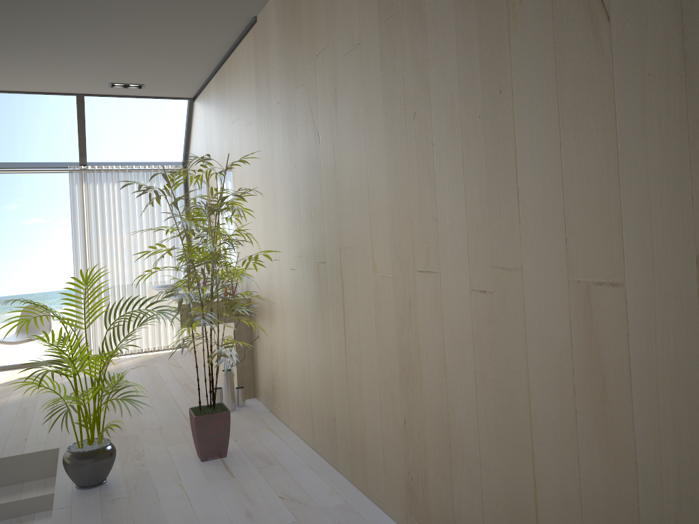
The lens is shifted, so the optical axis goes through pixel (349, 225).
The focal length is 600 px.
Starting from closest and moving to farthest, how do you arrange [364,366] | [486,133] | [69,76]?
[486,133] < [364,366] < [69,76]

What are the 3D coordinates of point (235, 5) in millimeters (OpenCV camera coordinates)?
(-744, -1432, 3932)

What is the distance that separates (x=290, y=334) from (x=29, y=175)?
1425cm

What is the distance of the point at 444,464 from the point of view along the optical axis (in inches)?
86.9

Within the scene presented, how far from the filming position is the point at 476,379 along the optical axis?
6.56ft

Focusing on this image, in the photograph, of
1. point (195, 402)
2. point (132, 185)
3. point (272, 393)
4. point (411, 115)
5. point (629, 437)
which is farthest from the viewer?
point (132, 185)

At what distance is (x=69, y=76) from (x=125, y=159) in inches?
454

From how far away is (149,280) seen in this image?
6.75 metres

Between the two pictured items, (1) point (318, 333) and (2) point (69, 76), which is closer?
(1) point (318, 333)

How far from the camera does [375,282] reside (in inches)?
104

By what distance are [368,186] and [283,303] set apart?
4.88 ft

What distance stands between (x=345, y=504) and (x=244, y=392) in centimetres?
185

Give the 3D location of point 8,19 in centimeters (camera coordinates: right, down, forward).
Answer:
(-223, -135, 396)

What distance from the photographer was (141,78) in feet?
18.3

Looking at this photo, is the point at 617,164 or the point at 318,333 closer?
the point at 617,164

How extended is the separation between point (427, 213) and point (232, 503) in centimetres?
170

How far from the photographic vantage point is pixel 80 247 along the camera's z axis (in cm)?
650

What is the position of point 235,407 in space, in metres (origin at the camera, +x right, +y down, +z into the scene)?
(-0.82, 1.32, 4.38)

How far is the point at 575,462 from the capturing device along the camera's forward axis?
161 centimetres

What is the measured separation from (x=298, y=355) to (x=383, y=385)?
1.13m

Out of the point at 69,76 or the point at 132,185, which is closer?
the point at 69,76

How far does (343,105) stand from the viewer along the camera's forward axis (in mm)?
2886

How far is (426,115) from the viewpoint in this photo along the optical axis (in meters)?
2.20
